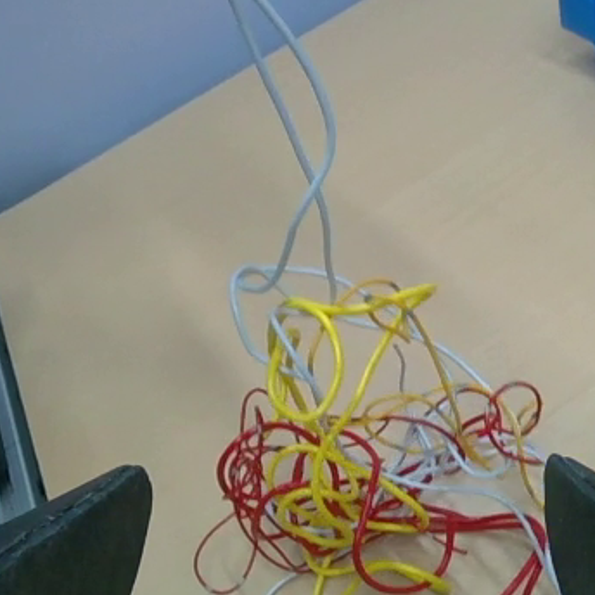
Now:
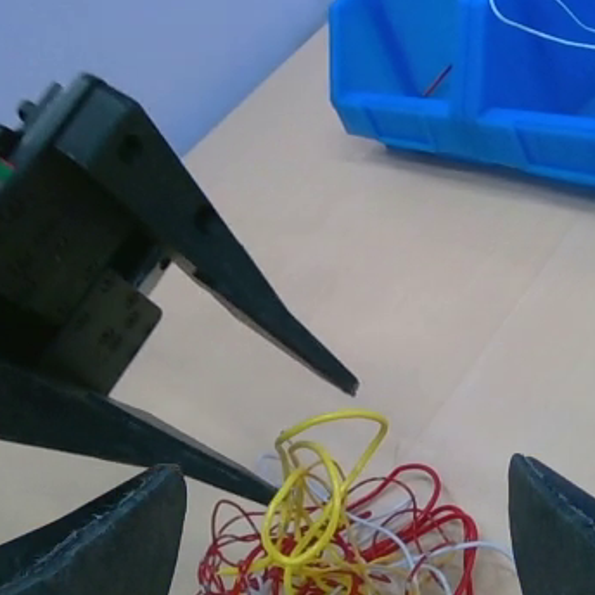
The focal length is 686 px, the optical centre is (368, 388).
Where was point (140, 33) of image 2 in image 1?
out of view
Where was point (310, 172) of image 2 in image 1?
[501, 59]
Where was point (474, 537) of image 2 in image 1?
hidden
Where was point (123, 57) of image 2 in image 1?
out of view
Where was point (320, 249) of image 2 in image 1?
[488, 156]
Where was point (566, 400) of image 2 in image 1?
out of view
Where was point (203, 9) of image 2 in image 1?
out of view
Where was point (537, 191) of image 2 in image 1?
out of view
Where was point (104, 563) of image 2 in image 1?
on the gripper
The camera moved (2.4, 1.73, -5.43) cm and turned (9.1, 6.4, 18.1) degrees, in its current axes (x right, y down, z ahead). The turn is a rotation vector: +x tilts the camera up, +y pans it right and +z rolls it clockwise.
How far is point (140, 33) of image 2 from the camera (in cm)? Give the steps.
Same point in image 1: out of view, so can't triangulate
Depth by eye ≈ 74.0 cm
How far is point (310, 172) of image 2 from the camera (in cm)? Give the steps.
Same point in image 1: (501, 59)
Lens distortion: small
Corrected for the turn = (501, 59) rotated by (-9.1, -6.4, -18.1) degrees = (334, 174)
Shift in x = 334 - 310 = 24 px
Pixels from centre = 334 - 368 = -34 px
Depth = (focal length * move right - pixels from centre * move ahead) / shift = (686 * 2.4 - (-34) * (-5.43)) / 24 = (1646.4 - 184.62) / 24 = 1461.78 / 24 = 60.9 cm
